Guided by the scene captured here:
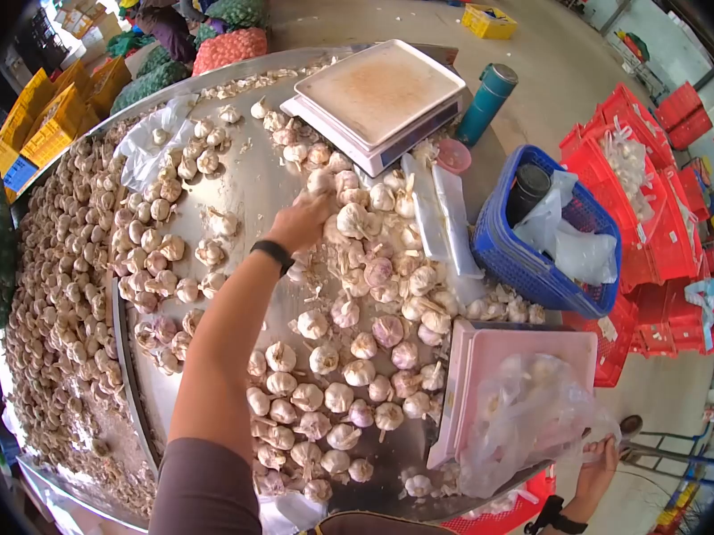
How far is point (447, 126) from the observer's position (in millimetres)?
629

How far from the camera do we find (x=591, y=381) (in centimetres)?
37.3

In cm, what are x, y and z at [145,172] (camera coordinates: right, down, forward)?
(-52.0, -23.1, 49.2)

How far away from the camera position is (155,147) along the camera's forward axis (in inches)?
21.52

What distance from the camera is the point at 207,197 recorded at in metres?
0.539

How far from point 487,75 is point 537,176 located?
0.260 m

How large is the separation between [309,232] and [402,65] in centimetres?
46.5

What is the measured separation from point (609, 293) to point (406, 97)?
0.594 m

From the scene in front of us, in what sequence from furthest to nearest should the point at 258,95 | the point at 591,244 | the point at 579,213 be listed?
the point at 258,95 > the point at 579,213 > the point at 591,244

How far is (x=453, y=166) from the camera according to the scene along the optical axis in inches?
23.71

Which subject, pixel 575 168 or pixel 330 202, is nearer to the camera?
pixel 330 202

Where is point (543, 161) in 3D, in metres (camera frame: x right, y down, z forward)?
(0.368, -0.211, 0.421)

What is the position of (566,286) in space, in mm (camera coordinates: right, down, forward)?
(349, 32, 359)

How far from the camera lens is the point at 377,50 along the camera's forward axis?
52.1 centimetres

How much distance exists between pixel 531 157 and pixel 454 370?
43.4 cm

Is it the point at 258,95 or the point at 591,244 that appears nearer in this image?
the point at 591,244

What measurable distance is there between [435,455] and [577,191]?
61.2 cm

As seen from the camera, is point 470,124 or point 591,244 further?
point 470,124

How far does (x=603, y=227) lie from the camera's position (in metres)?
0.432

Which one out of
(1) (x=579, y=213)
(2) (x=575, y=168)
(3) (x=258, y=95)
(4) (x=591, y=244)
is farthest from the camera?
(2) (x=575, y=168)

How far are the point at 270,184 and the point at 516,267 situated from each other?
0.526 meters

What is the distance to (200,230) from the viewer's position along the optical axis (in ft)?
1.712

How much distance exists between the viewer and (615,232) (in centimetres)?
41.1
